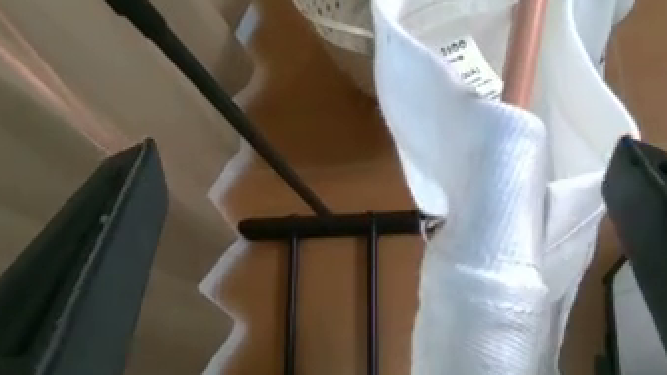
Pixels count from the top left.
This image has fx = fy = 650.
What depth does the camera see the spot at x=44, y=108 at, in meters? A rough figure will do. 0.77
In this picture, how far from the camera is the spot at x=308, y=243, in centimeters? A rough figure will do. 132
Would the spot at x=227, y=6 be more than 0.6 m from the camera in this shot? yes
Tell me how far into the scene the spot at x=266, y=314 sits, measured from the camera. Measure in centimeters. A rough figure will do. 130
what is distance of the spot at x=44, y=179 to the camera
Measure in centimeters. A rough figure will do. 83
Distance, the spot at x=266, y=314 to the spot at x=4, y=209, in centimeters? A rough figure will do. 62
